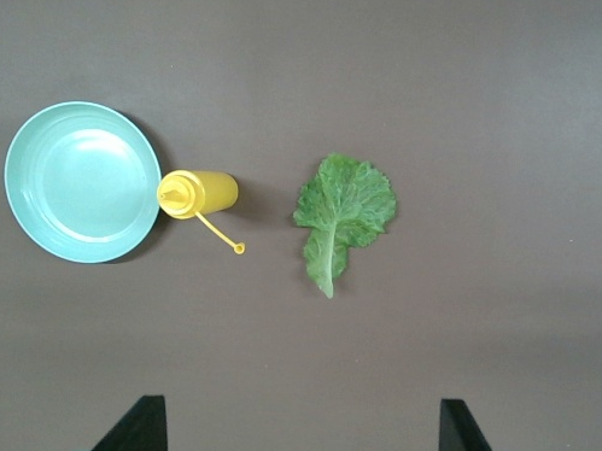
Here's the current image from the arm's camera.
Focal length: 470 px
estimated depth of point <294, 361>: 24.5 inches
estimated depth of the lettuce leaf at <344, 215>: 22.6 inches
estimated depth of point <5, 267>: 25.7 inches
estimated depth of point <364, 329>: 23.9 inches
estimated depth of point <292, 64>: 22.8 inches
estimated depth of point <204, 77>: 23.3 inches
